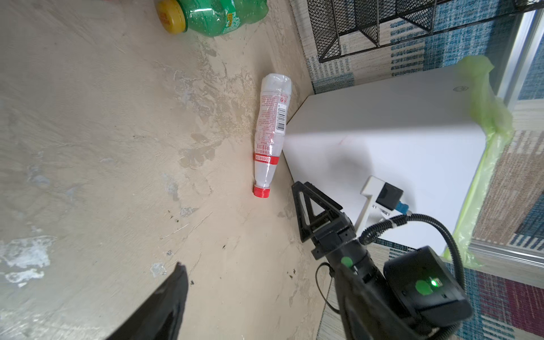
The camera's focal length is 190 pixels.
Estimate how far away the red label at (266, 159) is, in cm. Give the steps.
Real size: about 4.4 cm
Edge pixels: (254, 157), (278, 161)
Apparent size = sqrt((278 - 254)^2 + (161 - 157)^2) = 24 px
Distance from the camera = focal length * real size / apparent size = 190 * 4.4 / 24 = 34.8 cm
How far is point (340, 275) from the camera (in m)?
0.091
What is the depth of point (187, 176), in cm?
25.7
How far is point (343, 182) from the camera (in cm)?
38.5
